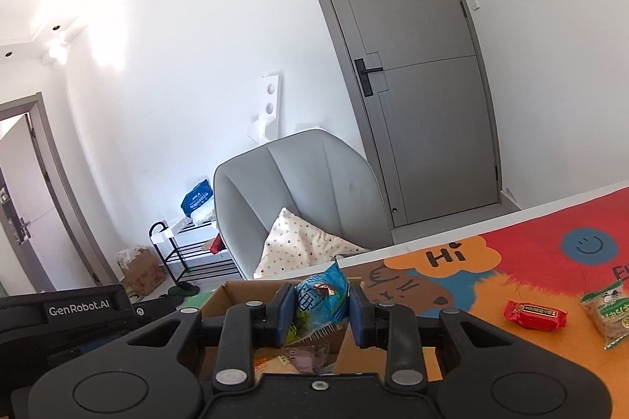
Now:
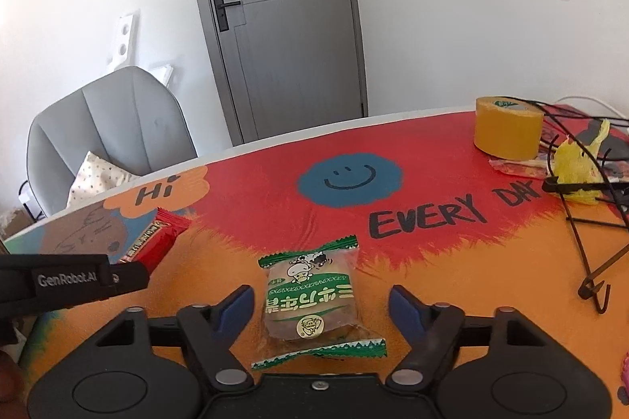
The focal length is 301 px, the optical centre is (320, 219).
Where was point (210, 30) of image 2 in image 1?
[356, 95]
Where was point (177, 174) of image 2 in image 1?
[455, 241]
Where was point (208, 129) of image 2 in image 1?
hidden
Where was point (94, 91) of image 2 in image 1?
[281, 149]
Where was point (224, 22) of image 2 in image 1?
[368, 87]
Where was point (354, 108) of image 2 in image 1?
[489, 170]
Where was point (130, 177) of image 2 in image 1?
[325, 235]
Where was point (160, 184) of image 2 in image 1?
[444, 249]
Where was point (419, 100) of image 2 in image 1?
[555, 164]
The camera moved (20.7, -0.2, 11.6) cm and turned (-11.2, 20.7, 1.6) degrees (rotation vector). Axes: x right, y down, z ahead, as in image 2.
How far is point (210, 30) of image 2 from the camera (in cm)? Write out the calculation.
Same point in image 1: (356, 95)
Lens distortion: too large to triangulate
Depth by eye ≈ 126.9 cm
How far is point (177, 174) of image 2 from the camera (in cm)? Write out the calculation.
Same point in image 1: (455, 241)
Lens distortion: too large to triangulate
Depth by eye ≈ 32.3 cm
